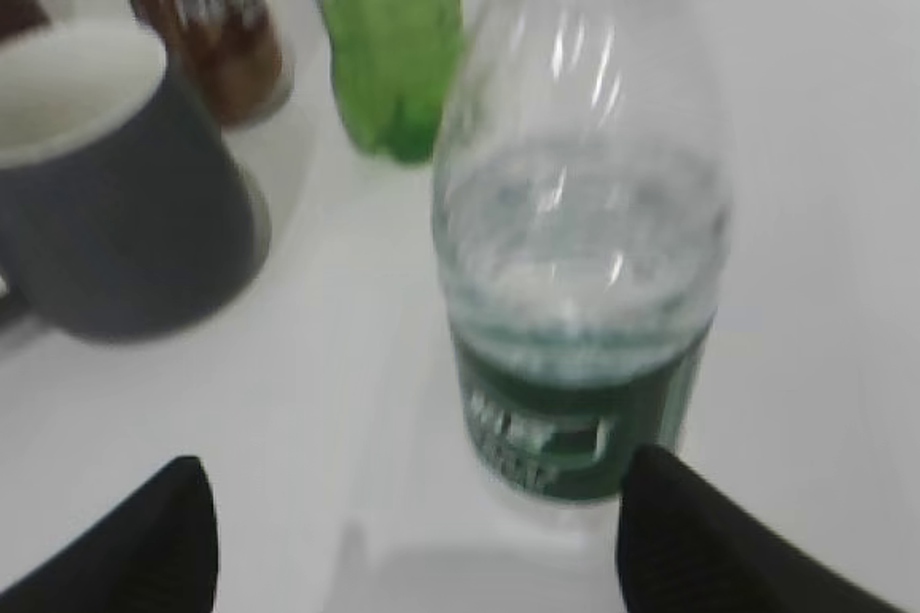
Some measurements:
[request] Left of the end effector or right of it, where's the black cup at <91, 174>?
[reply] left
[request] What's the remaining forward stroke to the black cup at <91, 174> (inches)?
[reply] 5.4 inches
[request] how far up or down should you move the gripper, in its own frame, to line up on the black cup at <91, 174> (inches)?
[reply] up 1.0 inches
